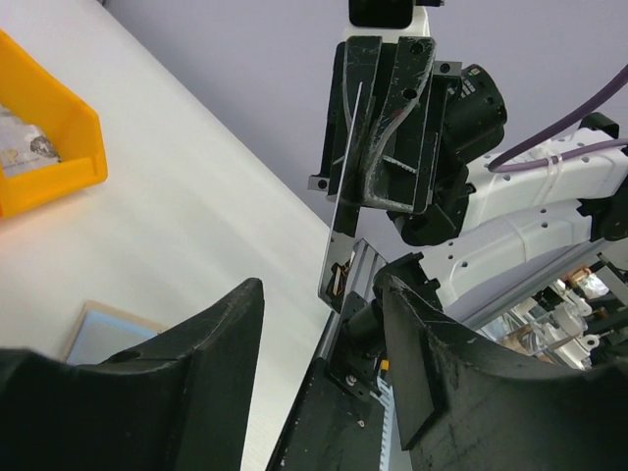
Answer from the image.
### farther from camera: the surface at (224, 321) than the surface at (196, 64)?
No.

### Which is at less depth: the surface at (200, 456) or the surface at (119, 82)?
The surface at (200, 456).

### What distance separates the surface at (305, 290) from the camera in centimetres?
56.2 centimetres.

